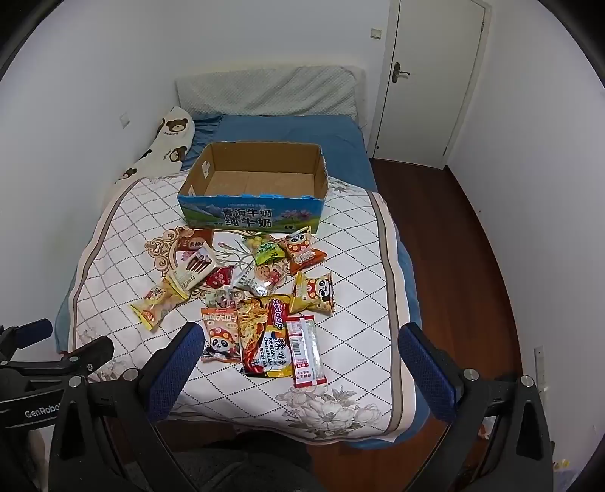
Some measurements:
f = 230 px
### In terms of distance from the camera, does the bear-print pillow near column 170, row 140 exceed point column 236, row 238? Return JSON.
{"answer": true}

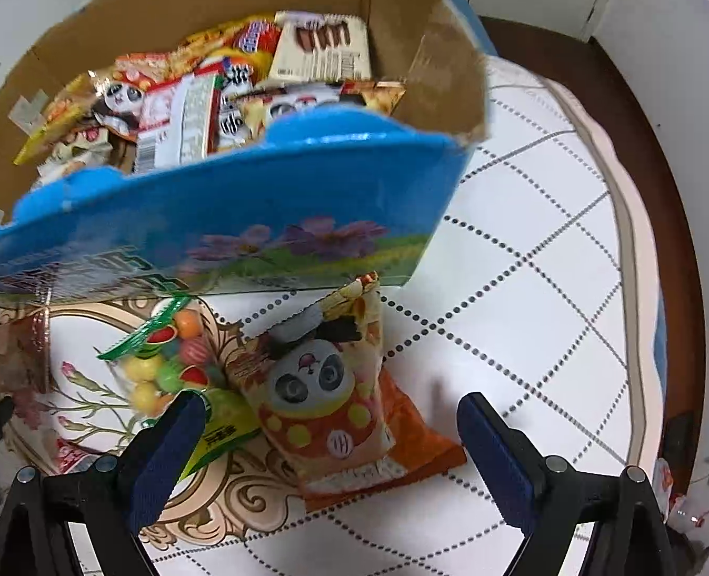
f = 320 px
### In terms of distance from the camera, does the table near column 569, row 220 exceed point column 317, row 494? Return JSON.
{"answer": true}

